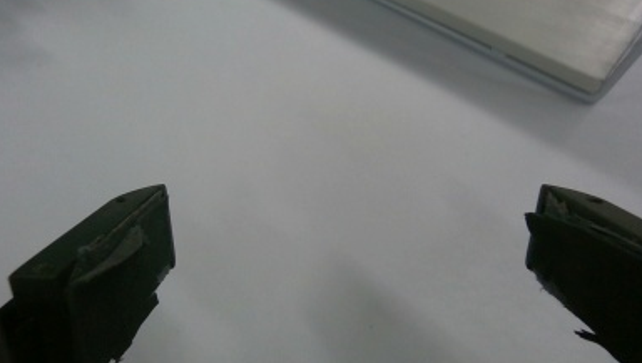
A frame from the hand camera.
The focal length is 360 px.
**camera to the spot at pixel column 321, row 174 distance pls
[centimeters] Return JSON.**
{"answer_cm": 18}

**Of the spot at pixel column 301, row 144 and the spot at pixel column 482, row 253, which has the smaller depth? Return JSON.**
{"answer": "spot at pixel column 482, row 253"}

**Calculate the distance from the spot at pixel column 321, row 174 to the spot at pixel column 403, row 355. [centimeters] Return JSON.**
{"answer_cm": 8}

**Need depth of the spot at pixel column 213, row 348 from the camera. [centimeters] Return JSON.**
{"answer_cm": 13}

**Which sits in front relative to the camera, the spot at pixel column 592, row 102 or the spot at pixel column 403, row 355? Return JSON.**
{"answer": "spot at pixel column 403, row 355"}

